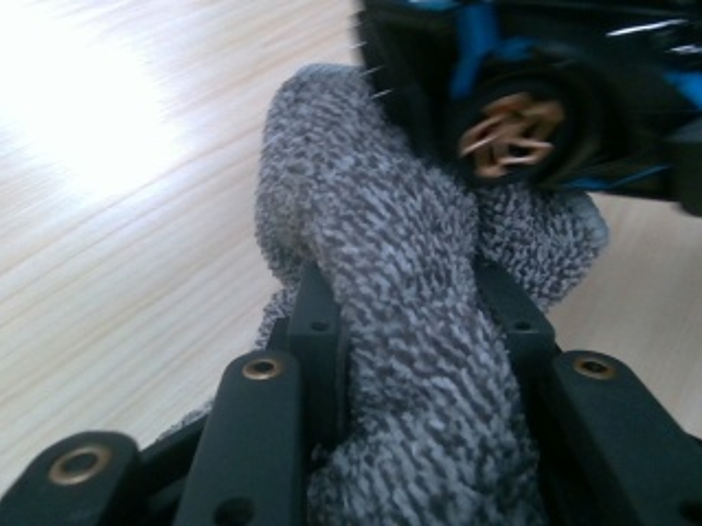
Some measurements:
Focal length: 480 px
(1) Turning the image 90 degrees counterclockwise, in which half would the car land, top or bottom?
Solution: top
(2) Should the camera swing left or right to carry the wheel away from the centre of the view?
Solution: left
